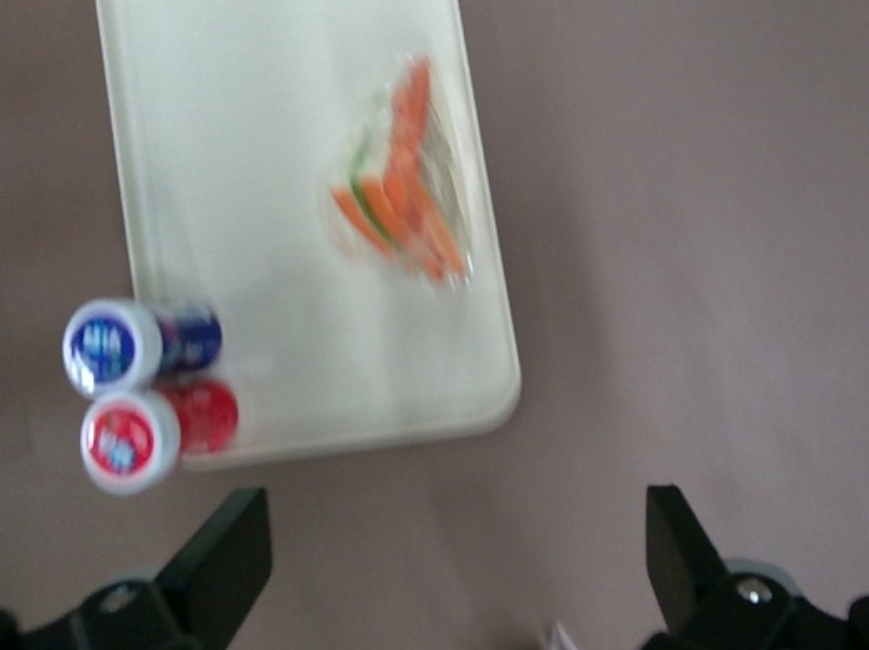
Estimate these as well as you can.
**Which ways, and how much each, should the gripper shift so its fingertips land on the sandwich (cm)?**
Left: 4.6 centimeters; up: 7.8 centimeters; forward: 19.8 centimeters.

**Sideways move to line up with the red-capped bottle, please. Answer in cm.**
Left: 20.9 centimeters.

**How much lateral travel brings the tool tip in line with the tray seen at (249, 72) (cm)?**
Left: 17.4 centimeters.

**How far should I advance the hand so its fingertips are level with the tray (cm)?**
32.3 centimeters.

**What's the vertical misalignment between the gripper heading and the tray, seen in the wrist cam (cm)?**
Up: 15.6 centimeters.

**Estimate how far from the lens the red-capped bottle is. Answer in cm.**
37.3 centimeters.

